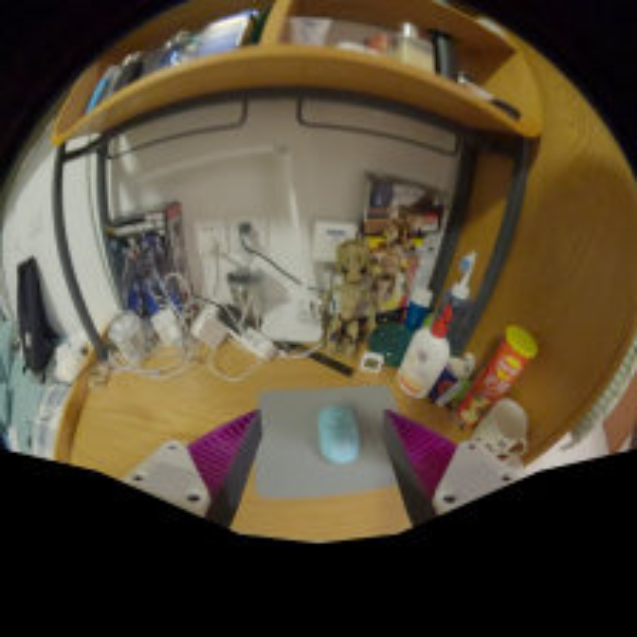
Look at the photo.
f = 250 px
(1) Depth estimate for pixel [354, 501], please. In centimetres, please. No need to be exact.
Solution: approximately 30 cm
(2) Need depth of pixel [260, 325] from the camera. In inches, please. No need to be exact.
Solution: approximately 23 in
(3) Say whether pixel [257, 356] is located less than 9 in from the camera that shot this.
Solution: no
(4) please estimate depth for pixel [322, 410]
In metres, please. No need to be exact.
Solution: approximately 0.41 m
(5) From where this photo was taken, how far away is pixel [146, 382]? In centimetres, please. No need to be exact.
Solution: approximately 43 cm
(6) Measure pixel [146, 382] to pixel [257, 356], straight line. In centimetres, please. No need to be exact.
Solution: approximately 26 cm
